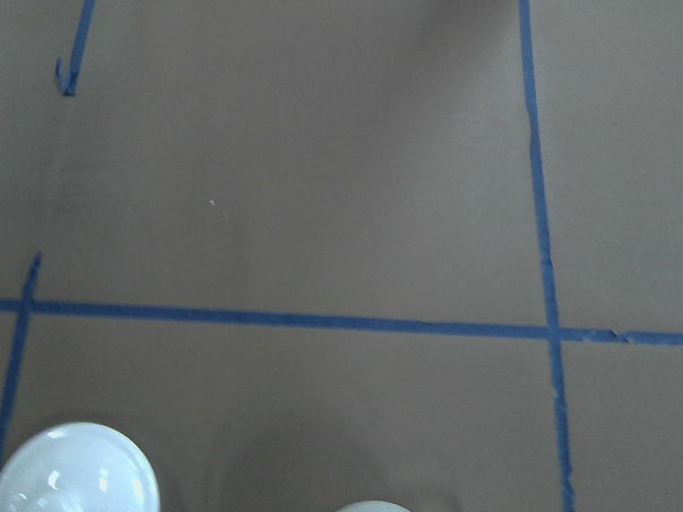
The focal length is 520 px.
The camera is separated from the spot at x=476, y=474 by 38.7 centimeters.
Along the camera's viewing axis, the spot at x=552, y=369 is 40.6 centimeters out.
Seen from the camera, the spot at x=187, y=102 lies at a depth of 46.5 centimeters.
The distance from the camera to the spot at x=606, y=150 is 46.7 centimeters.
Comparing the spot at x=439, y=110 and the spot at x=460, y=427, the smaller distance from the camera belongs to the spot at x=460, y=427.
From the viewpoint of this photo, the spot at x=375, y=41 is 48.7 centimeters away.
